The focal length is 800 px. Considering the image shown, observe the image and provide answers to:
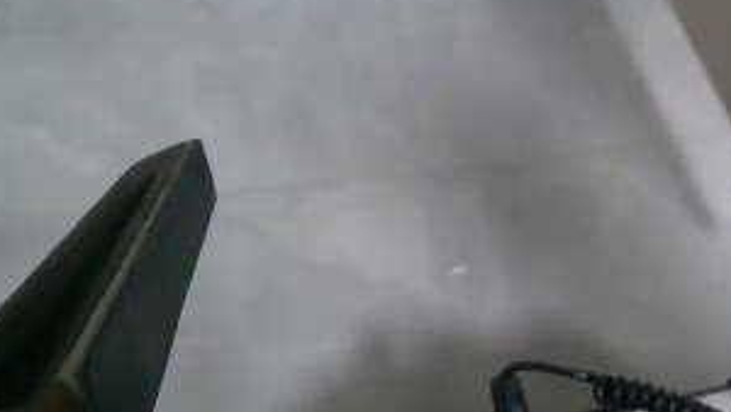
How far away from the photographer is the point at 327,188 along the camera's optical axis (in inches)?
32.84

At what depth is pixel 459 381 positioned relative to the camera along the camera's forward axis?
0.78 m

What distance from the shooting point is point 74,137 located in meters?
0.82

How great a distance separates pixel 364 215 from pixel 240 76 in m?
0.20

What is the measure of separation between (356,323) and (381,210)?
0.12 m

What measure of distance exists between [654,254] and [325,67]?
41.4 centimetres

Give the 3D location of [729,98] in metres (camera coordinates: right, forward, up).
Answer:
(0.352, 0.732, 0.104)

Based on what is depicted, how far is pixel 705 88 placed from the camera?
911mm

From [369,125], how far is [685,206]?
0.37 meters

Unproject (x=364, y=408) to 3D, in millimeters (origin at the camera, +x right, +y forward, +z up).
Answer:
(0, 772, -196)

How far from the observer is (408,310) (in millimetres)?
802

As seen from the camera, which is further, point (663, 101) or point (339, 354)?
point (663, 101)

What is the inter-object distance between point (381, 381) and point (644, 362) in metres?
0.28

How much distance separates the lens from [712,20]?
73.6 centimetres

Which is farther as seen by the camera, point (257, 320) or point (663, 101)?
point (663, 101)

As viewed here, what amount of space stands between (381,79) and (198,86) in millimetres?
194

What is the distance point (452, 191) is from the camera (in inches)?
33.24

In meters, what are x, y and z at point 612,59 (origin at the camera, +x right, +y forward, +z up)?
(0.293, 0.912, 0.173)

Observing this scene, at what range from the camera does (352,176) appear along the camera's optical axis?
0.84 m

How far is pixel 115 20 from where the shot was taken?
2.838 ft
